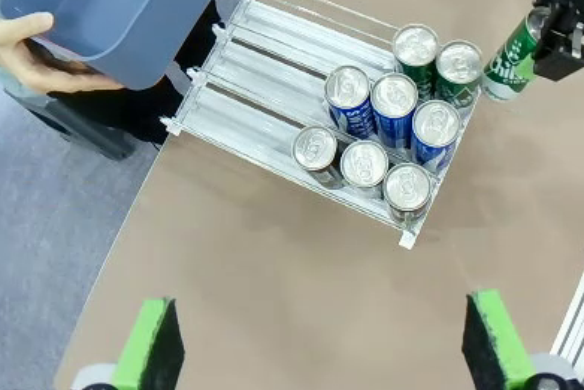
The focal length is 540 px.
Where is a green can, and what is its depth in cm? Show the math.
Position in the image: (415, 42)
Edge pixels: (396, 62), (433, 62)
Span in pixels = 433 - 396 = 37 px
True span: about 4.1 cm
Depth = focal length * true span / span in pixels = 540 * 4.1 / 37 = 59.8 cm
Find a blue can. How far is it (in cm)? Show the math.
Position in the image: (396, 91)
Edge pixels: (374, 109), (413, 116)
Span in pixels = sqrt((413 - 374)^2 + (116 - 109)^2) = 40 px
True span: about 4.1 cm
Depth = focal length * true span / span in pixels = 540 * 4.1 / 40 = 55.4 cm
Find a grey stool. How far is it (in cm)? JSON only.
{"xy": [120, 148], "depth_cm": 167.3}
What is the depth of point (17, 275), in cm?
166.5
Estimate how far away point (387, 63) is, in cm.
72.7
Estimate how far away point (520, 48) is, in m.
0.520
